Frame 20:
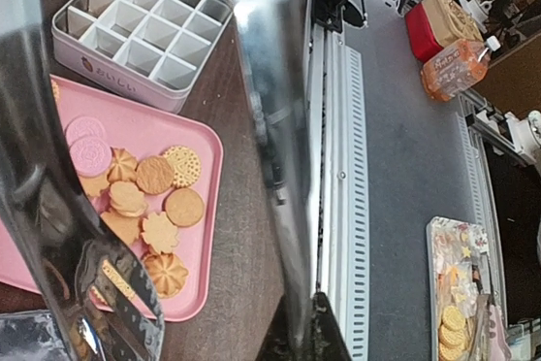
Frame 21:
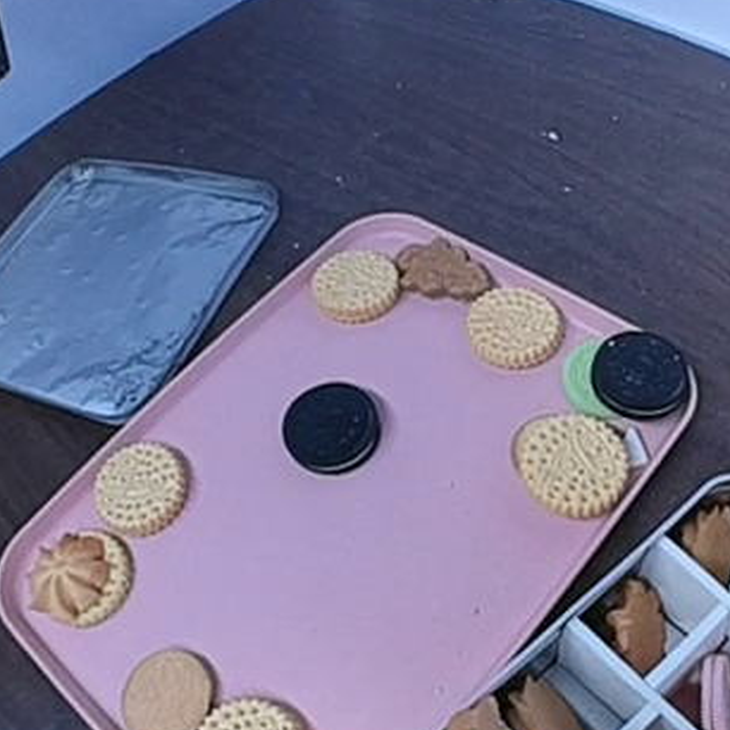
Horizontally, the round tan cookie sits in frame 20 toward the left.
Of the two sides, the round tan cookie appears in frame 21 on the right.
